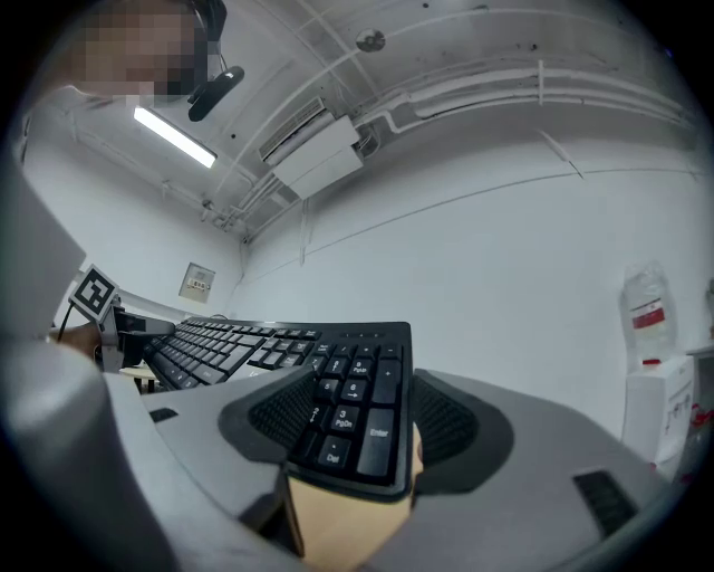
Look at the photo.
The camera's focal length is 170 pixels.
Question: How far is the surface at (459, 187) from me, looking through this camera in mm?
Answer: The surface at (459, 187) has a depth from the camera of 1038 mm.

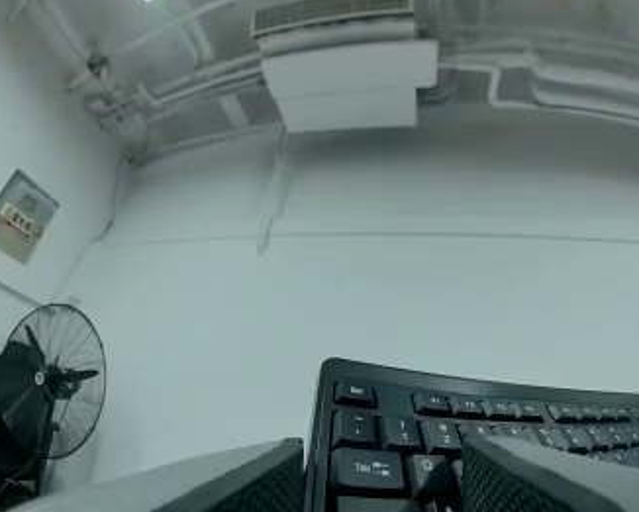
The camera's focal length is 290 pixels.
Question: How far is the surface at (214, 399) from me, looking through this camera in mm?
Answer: The surface at (214, 399) has a depth from the camera of 1296 mm.

